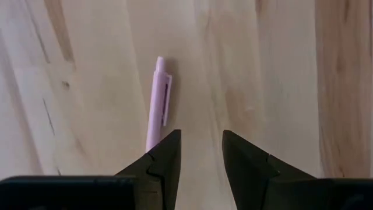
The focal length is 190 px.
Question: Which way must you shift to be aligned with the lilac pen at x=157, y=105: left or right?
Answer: left

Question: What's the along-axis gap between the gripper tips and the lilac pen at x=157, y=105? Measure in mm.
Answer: 32

